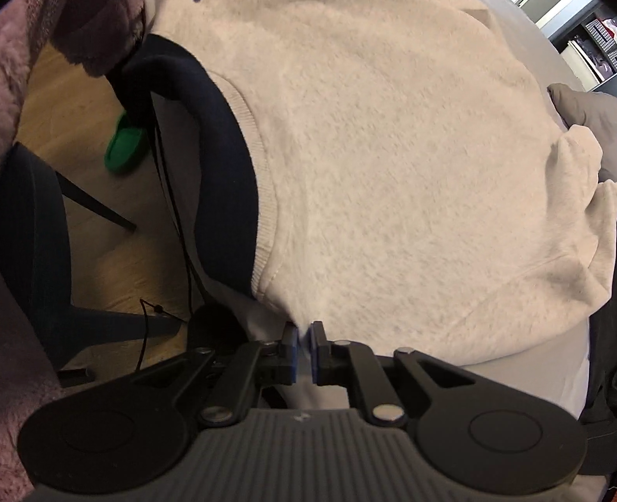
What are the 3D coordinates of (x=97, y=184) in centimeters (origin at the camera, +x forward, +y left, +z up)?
(75.1, 68.0, 22.1)

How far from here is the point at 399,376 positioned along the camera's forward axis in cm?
7.9

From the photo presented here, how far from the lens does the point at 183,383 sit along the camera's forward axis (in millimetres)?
64

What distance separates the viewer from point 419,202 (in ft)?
0.663

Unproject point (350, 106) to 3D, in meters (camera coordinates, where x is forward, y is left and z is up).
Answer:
(0.207, -0.033, 0.112)

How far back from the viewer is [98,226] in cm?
72.1

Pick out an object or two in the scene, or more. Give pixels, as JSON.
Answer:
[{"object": "ribbed hem", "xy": [265, 184]}, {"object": "black cable", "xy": [168, 184]}, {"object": "dark chair", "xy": [31, 214]}, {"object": "dark navy cloth", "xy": [222, 161]}]

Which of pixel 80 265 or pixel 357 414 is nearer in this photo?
pixel 357 414

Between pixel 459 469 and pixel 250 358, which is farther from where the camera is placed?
pixel 250 358

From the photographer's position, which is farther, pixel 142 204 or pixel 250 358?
pixel 142 204

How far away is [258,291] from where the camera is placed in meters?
0.131

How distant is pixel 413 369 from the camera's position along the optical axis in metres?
0.075

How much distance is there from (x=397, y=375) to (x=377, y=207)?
13.0 cm

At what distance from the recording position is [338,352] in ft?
0.315

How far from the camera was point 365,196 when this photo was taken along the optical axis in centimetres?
19.1

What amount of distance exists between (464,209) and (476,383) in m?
0.187

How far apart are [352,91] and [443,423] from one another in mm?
230

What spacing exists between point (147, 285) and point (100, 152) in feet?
1.692
